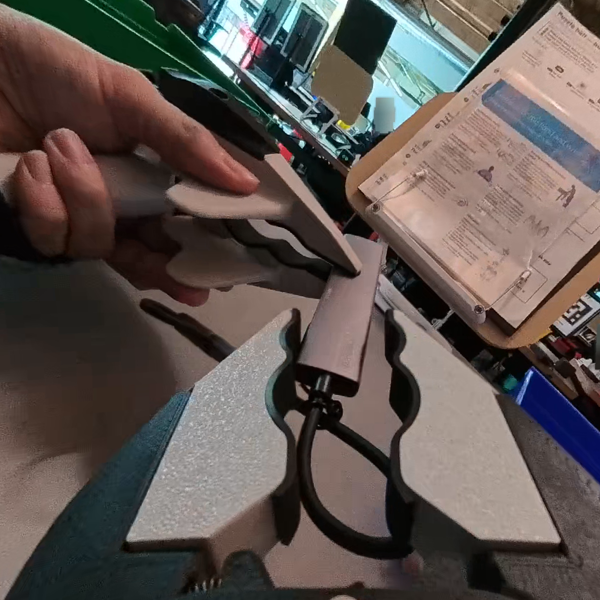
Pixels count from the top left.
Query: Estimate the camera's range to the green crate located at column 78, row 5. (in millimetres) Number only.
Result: 319
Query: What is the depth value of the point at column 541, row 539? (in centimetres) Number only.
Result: 5.5
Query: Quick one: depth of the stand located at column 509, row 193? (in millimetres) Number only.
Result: 525
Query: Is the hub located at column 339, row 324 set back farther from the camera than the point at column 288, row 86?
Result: No
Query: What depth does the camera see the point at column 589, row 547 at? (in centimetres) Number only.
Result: 5.2
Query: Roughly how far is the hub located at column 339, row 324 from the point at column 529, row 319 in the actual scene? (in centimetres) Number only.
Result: 43.9
